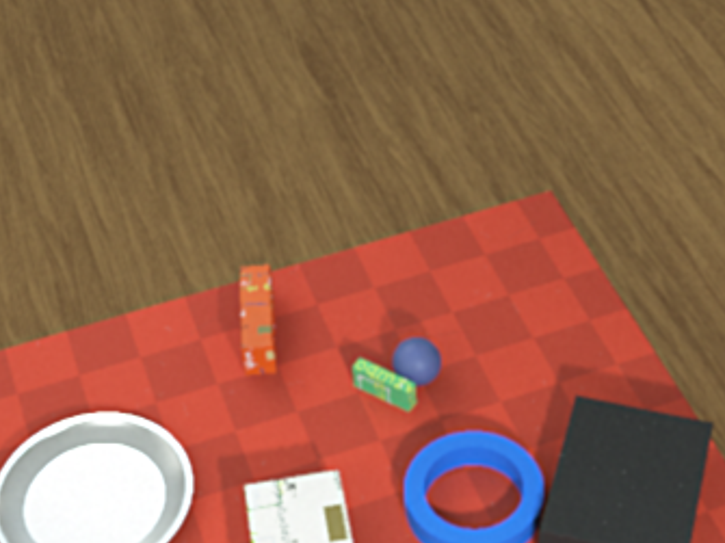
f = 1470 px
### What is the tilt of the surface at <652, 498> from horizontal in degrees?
Approx. 0 degrees.

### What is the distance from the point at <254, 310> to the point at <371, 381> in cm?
Approx. 11.7 centimetres.

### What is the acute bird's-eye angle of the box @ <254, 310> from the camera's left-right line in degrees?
Approx. 86 degrees.

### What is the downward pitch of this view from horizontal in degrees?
Approx. 47 degrees.

